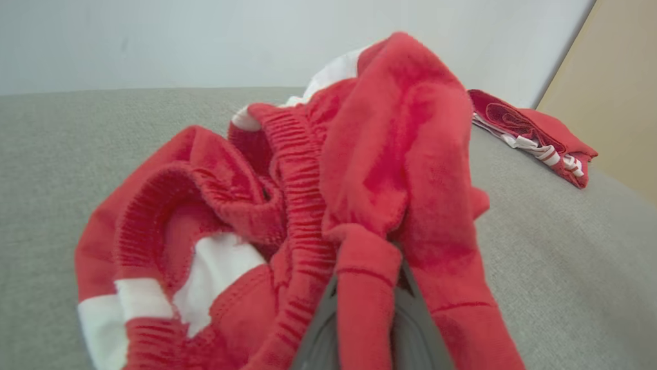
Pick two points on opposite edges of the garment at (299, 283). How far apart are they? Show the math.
Physical span ≈ 12.1 cm
Opposite edges: (83, 333), (475, 243)
Apparent span = √((475 − 83)² + (333 − 243)²) = 402 px
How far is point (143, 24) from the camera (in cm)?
34.7
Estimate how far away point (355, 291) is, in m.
0.072
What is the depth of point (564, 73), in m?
0.991
